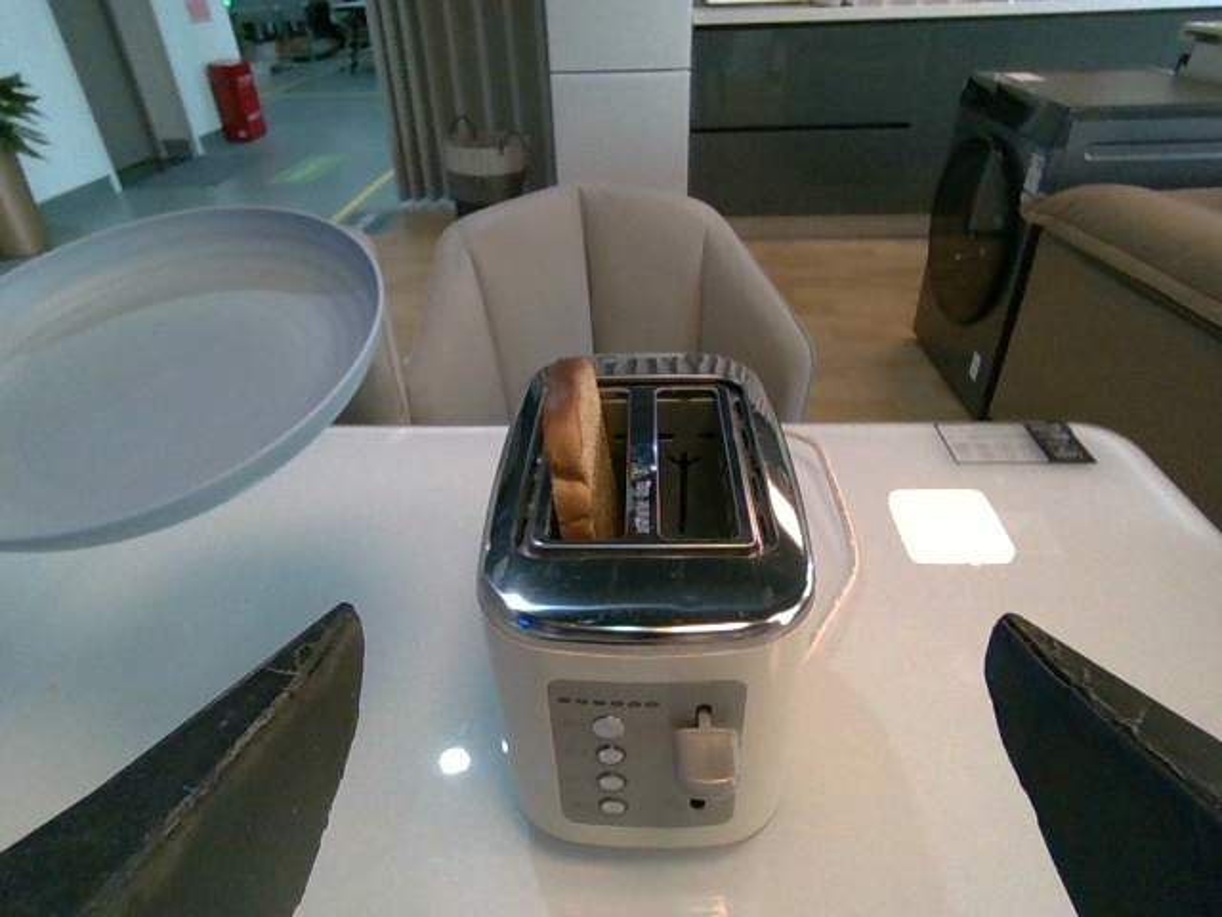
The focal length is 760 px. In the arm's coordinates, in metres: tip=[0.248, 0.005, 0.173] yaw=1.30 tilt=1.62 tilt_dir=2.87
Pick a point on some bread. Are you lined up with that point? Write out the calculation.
Bread: at (571, 449)
Going straight down, the gripper lands: below the picture
Offset right in the picture: about -0.030 m
Offset up in the picture: about 0.251 m
Picture right, in the arm's axes = (cos(yaw), sin(yaw)) = (cos(1.30), sin(1.30)) = (0.267, 0.964)
Picture up, in the arm's axes = (-sin(yaw), cos(yaw)) = (-0.964, 0.267)
Move = offset right * picture right + offset up * picture up = -0.030 * (0.267, 0.964) + 0.251 * (-0.964, 0.267) = (-0.250, 0.038) m
Target = tip + move = (0.248, 0.005) + (-0.250, 0.038) = (-0.002, 0.043) m
Distance to move = sqrt((-0.250)^2 + 0.038^2) = 0.253 m
Lined up (within 0.02 m)? 0.253 >= 0.02, so no
